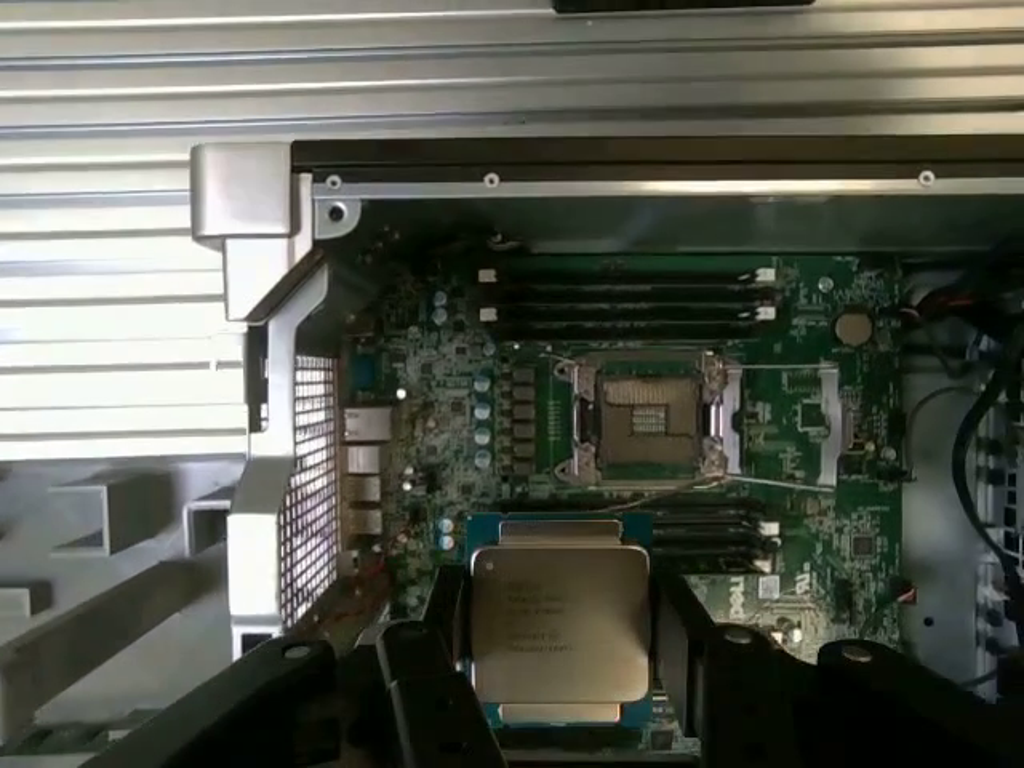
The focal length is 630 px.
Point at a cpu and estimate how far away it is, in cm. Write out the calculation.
Pixel: (560, 621)
Edges: (559, 520), (559, 720)
Apparent span = 720 - 520 = 200 px
Actual span ≈ 4.2 cm
Distance from the camera = focal length × actual span / apparent span = 630 × 4.2 / 200 = 13.2 cm
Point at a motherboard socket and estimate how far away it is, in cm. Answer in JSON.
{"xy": [648, 420], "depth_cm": 34.8}
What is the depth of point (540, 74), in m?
0.37
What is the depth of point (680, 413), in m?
0.35
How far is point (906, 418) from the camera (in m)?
0.36
